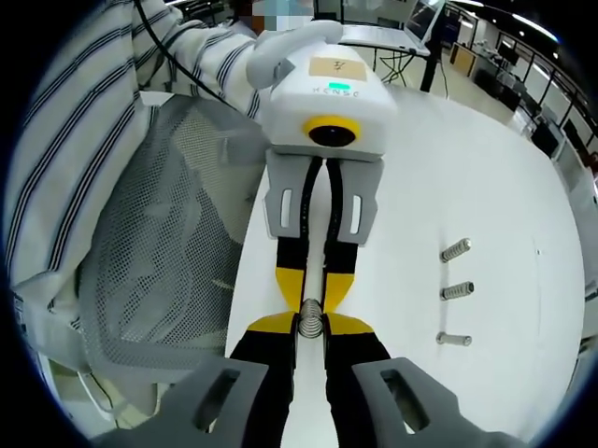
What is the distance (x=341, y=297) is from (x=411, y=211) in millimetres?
185

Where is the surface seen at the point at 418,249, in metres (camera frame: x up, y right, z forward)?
(-0.030, 0.147, 0.231)

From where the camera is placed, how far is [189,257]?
0.705 feet

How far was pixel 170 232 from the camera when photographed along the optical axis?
0.636 feet

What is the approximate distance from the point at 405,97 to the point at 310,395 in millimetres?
634

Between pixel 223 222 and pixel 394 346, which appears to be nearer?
pixel 394 346

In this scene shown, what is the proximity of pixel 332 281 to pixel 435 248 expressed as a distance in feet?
0.602

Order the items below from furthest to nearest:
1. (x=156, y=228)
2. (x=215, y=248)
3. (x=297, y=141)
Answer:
(x=215, y=248)
(x=156, y=228)
(x=297, y=141)

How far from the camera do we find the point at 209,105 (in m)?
0.239

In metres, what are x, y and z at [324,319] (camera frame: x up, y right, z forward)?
(-0.055, 0.010, 0.107)

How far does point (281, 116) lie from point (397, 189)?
242 mm

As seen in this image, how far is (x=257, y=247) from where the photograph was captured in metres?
0.249

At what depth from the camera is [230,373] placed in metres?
0.050

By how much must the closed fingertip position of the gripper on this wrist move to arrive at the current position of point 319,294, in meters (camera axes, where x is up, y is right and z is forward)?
(-0.016, 0.010, 0.094)

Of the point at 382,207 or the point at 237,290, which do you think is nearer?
the point at 237,290

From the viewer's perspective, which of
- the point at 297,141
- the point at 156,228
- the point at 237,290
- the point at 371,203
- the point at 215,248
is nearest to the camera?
the point at 297,141

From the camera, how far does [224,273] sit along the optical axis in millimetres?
263

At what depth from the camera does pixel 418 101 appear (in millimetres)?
385

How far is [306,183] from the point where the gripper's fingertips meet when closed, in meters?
0.093

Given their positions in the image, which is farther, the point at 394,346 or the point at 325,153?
the point at 394,346

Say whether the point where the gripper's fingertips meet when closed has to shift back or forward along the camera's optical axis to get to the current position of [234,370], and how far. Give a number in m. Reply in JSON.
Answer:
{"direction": "back", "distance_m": 0.075}

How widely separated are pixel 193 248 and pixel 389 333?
0.856 feet

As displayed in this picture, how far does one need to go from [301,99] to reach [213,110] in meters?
0.266

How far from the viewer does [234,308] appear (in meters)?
0.217

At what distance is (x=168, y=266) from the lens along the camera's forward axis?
0.186 m

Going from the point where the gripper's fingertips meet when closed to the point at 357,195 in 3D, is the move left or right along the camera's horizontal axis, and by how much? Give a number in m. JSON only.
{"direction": "right", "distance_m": 0.031}

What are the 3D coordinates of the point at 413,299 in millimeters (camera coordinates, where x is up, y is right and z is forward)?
(-88, 130, 206)
